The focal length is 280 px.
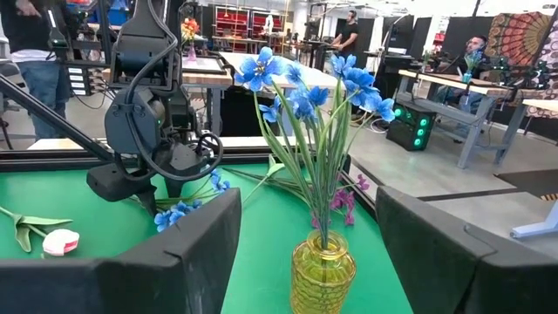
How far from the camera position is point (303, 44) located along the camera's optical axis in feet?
16.017

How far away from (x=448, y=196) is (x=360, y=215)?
7.126ft

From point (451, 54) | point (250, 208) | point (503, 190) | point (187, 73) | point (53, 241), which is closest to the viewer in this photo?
point (53, 241)

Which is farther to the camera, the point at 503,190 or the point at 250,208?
the point at 503,190

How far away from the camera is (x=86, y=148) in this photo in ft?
1.927

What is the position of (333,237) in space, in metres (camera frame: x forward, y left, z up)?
(0.314, -0.062, -0.092)

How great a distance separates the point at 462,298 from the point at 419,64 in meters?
3.999

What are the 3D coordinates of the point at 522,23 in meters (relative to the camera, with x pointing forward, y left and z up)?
(3.118, -2.723, 1.456)

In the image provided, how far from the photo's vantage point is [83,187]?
1.762 feet

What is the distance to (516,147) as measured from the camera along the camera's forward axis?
140.41 inches

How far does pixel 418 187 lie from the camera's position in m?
2.425

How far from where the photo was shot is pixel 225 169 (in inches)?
25.57

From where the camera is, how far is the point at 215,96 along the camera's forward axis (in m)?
1.934

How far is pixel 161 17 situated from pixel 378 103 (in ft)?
1.013

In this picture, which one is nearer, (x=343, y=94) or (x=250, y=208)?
(x=343, y=94)

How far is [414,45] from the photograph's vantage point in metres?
3.607

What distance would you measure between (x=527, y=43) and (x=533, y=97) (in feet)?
2.471

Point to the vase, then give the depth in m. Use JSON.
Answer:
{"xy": [323, 270], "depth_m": 0.301}
